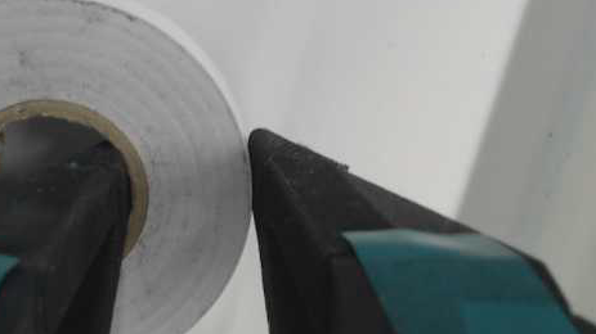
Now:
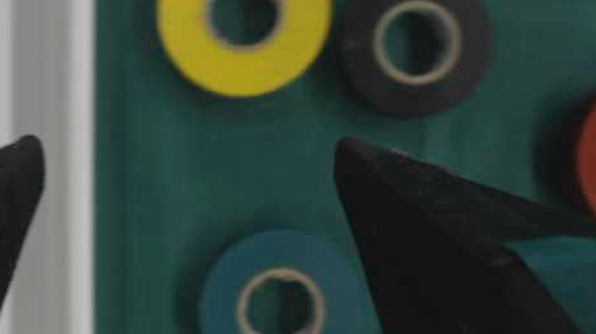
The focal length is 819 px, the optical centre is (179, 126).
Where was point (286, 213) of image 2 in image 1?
out of view
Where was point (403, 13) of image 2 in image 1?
out of view
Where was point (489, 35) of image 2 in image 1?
out of view
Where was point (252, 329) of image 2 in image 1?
out of view
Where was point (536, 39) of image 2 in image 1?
out of view
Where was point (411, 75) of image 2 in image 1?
out of view
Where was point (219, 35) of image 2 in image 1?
out of view
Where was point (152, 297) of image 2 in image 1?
out of view
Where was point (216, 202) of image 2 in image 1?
out of view
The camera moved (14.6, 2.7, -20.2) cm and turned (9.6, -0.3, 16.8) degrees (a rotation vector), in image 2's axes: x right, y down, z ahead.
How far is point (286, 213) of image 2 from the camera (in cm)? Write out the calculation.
Match in image 1: out of view, so can't triangulate
Depth by eye ≈ 37.5 cm
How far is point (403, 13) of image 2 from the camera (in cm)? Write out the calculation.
Match in image 1: out of view, so can't triangulate
Depth by eye ≈ 37.5 cm
